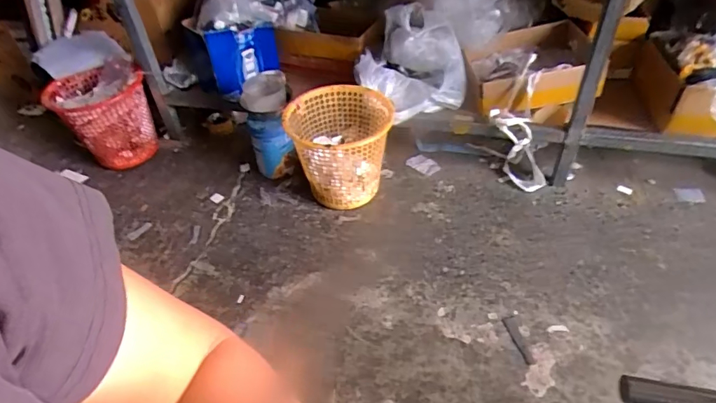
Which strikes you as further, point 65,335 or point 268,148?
point 268,148

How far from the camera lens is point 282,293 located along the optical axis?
43.81 inches

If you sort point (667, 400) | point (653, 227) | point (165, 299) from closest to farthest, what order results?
point (165, 299), point (667, 400), point (653, 227)

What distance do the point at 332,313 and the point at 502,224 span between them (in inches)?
19.81

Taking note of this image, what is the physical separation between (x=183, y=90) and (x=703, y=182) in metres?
1.55

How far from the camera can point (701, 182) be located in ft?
4.30

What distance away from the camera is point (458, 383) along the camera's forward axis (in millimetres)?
931

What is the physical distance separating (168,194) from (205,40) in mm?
469

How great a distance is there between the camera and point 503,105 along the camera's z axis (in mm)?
1312

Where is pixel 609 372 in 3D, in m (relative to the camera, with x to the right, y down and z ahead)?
(0.508, 0.346, 0.940)

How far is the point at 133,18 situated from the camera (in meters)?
1.29

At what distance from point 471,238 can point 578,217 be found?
0.30 meters

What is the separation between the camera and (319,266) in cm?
115.7

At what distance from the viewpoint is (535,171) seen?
51.69 inches

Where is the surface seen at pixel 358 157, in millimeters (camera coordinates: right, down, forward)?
(2, -110, 1154)

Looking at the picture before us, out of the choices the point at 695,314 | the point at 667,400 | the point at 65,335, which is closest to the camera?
the point at 65,335

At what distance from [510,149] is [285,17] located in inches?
31.20

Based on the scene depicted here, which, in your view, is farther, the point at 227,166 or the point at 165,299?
the point at 227,166

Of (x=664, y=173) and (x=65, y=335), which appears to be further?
(x=664, y=173)

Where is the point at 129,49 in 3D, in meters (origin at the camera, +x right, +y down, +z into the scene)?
(-0.704, -0.469, 1.433)

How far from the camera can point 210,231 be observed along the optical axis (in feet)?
4.11

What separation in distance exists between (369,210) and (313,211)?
15.4cm

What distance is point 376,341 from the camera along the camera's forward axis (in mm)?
1003
